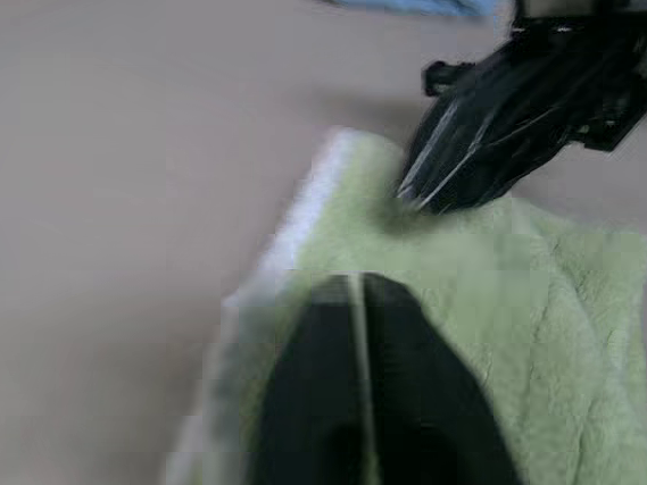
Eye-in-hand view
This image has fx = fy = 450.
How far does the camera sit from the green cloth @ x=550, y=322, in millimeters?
111 mm.
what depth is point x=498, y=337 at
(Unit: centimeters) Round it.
11 cm.
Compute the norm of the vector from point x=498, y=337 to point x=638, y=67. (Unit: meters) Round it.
0.10 m.
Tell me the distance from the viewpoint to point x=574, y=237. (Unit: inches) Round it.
6 in.
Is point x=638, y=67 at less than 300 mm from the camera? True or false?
True.
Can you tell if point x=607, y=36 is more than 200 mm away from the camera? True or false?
False.
